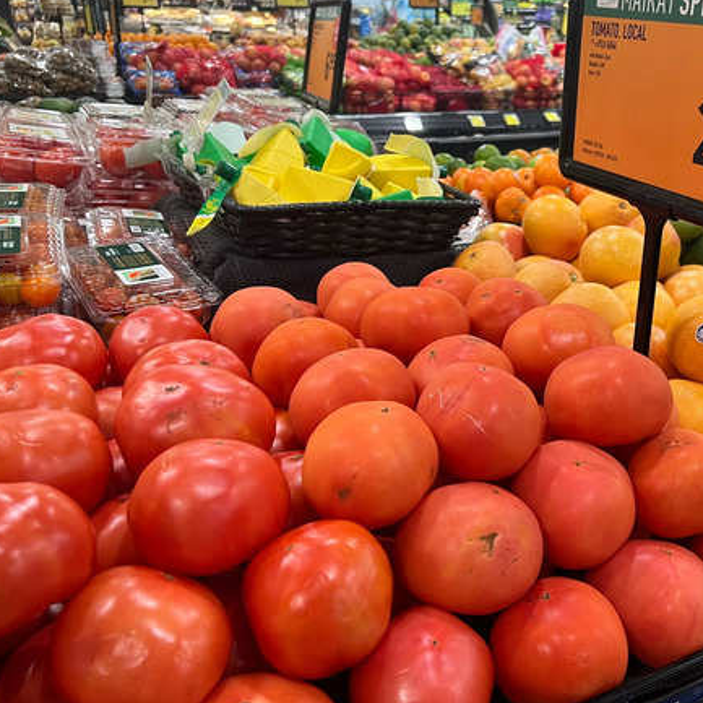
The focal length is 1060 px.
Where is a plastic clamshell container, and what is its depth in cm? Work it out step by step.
Pixel: (137, 281)
Edge pixels: (70, 275), (218, 291)
Size in pixels = √((218 − 70)² + (291 − 275)²) = 149 px
True size ≈ 14.3 cm
Distance = focal length × true size ÷ size in pixels = 1060 × 14.3 ÷ 149 = 101.7 cm
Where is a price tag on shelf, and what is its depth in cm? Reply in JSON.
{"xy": [700, 106], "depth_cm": 66.5}
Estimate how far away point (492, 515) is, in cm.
56.3
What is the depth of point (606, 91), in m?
0.744
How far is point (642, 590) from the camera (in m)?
0.595
